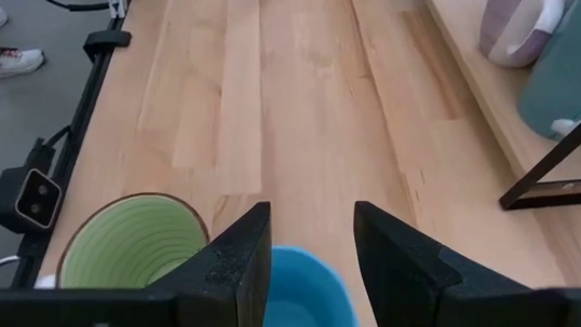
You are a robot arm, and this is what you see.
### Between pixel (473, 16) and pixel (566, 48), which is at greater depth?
pixel (473, 16)

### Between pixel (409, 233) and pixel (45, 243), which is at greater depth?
pixel (45, 243)

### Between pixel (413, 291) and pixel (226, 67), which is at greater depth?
pixel (226, 67)

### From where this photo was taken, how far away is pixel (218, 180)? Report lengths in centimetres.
34.9 cm

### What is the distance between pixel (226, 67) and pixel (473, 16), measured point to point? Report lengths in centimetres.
30.8 cm

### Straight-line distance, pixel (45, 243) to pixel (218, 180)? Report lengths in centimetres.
16.4 cm

